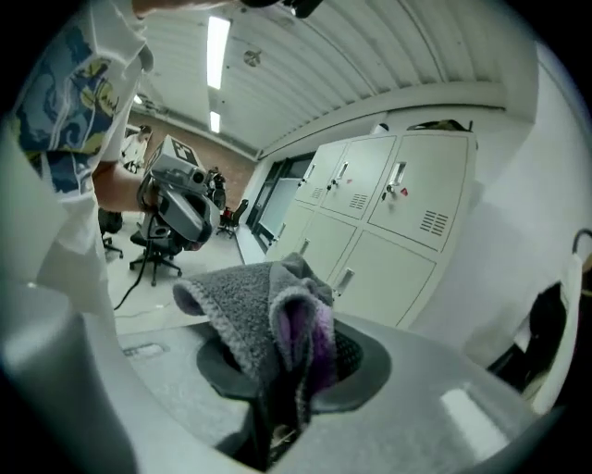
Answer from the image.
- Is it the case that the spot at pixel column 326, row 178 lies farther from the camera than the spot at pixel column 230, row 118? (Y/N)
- N
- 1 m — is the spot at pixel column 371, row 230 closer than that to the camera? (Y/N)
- Y
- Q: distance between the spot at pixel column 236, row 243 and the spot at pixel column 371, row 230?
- 3.3 m
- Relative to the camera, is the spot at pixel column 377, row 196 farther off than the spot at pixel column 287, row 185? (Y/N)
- N
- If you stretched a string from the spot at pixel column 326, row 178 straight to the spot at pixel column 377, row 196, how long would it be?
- 0.4 m
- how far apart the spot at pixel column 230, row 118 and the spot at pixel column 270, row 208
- 2.6 m
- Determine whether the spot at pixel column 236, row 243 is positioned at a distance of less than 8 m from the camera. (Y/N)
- Y
